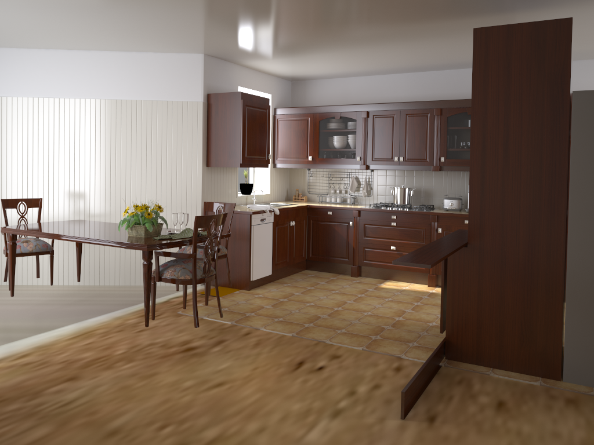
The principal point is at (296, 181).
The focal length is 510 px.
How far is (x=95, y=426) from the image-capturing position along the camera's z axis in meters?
2.49

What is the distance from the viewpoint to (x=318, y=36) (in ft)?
15.1

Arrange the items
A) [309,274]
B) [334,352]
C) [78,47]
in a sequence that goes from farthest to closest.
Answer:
[309,274] → [78,47] → [334,352]

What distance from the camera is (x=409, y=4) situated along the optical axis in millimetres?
3648

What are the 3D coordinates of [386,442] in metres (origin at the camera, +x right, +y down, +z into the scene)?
(0.42, 1.22, 2.39)

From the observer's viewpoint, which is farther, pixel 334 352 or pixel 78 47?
pixel 78 47

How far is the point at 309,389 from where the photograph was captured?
2.95m

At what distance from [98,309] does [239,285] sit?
1.38 meters

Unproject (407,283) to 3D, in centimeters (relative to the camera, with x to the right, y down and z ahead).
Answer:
(123, 113, 571)

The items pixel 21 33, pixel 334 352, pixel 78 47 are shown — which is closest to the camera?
pixel 334 352

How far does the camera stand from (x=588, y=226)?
3.02 metres

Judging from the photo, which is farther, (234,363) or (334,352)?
(334,352)

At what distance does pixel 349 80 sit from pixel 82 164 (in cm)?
338

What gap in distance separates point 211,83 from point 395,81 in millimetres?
2296

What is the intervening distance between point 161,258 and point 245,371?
251 centimetres

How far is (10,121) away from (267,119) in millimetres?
2647

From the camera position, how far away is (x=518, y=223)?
3.20 meters

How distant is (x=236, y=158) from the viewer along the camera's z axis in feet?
17.4

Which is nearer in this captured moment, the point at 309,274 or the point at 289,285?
the point at 289,285

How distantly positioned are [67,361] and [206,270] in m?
1.04

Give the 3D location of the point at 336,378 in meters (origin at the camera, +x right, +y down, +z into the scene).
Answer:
(0.24, 1.20, 3.11)

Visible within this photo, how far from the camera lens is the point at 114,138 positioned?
17.5 feet

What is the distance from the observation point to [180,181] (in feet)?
17.7
